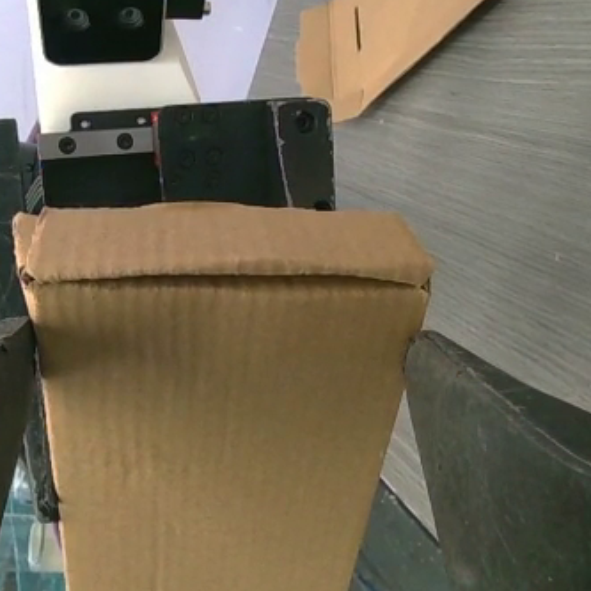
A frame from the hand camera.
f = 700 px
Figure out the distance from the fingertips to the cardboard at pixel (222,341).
About 7mm from the cardboard at pixel (222,341).
